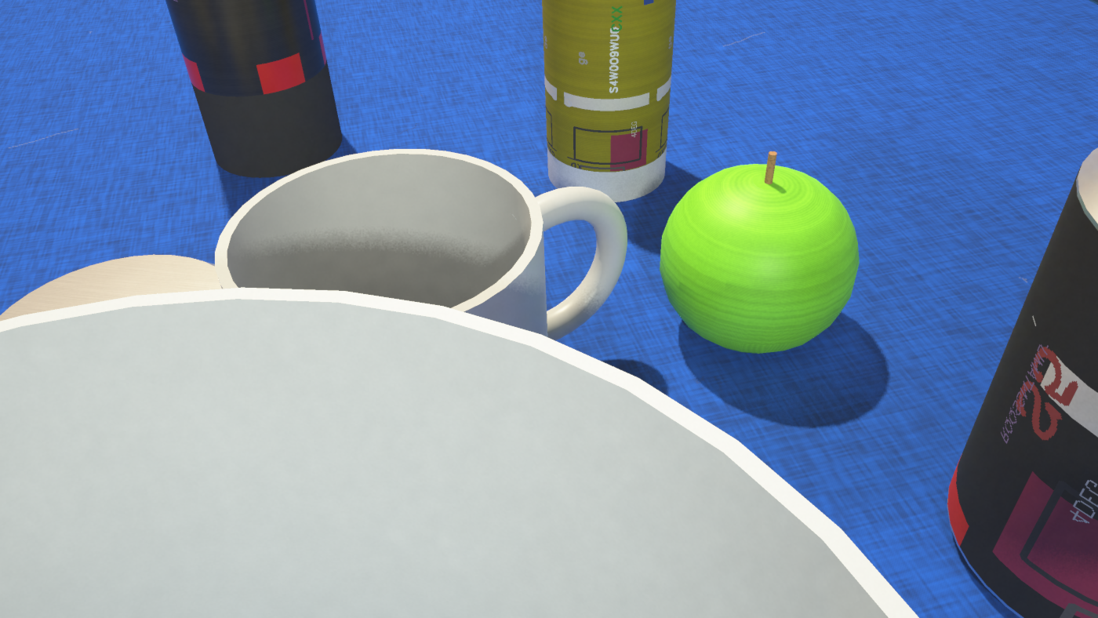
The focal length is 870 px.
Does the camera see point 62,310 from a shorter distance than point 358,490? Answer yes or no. Yes
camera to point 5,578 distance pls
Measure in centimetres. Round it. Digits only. 16
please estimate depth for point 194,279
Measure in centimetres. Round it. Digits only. 28
